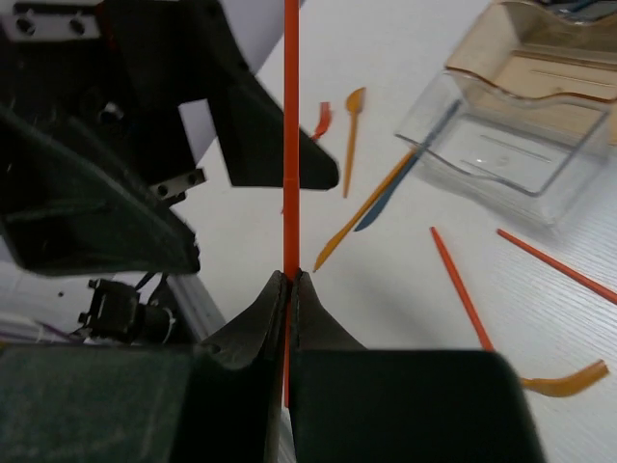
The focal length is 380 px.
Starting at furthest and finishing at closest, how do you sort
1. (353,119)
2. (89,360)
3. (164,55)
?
(353,119) → (164,55) → (89,360)

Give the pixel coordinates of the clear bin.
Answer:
(512, 159)

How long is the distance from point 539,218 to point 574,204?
2.8cm

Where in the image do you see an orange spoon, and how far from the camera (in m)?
(353, 131), 0.516 m

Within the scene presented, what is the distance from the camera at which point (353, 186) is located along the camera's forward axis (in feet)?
1.576

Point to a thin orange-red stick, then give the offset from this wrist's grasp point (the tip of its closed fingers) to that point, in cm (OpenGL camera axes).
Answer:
(289, 125), offset (-0.1, 5.7, 1.2)

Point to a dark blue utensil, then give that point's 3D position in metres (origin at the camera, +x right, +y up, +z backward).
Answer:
[388, 189], at (0.093, 0.055, -0.439)

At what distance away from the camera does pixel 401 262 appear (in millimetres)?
393

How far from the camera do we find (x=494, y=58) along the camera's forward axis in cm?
39.2

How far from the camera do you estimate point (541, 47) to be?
0.377m

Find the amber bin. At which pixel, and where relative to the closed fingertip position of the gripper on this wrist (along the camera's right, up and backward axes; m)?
[558, 68], offset (0.248, 0.180, -0.212)

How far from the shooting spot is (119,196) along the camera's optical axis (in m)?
0.119

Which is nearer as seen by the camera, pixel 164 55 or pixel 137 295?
pixel 164 55

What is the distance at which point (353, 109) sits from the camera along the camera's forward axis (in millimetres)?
528

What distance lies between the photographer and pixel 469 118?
0.406m

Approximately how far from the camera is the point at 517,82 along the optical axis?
1.258ft

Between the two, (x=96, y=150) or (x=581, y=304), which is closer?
(x=96, y=150)

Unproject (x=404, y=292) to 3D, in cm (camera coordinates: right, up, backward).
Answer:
(9.6, -5.6, -37.9)

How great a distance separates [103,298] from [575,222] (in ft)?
1.803

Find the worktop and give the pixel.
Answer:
[386,298]

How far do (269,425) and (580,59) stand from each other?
43.3 cm

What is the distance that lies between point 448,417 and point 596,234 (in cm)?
33.8

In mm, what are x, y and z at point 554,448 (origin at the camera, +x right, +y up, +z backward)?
(171, -147, -260)
